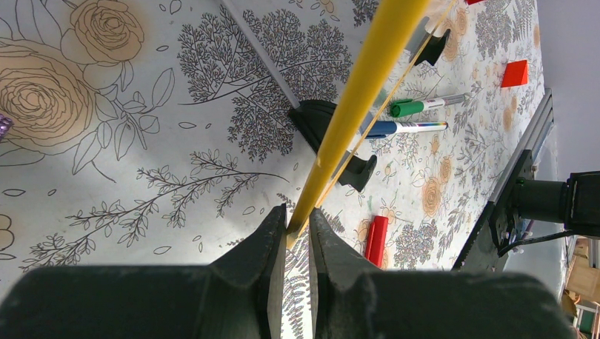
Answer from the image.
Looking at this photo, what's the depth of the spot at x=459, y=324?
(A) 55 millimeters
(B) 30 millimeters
(B) 30 millimeters

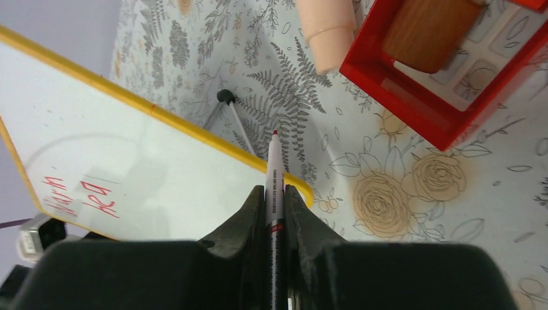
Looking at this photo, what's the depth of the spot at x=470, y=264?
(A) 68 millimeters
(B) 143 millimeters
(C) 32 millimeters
(C) 32 millimeters

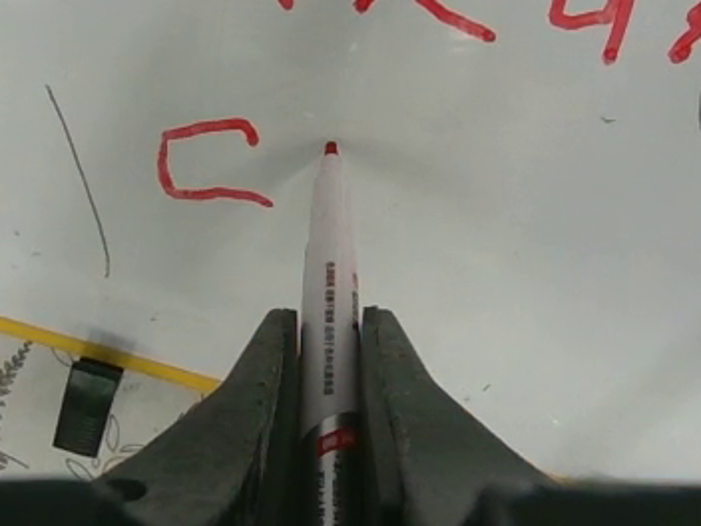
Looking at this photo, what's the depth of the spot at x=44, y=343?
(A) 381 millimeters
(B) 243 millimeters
(B) 243 millimeters

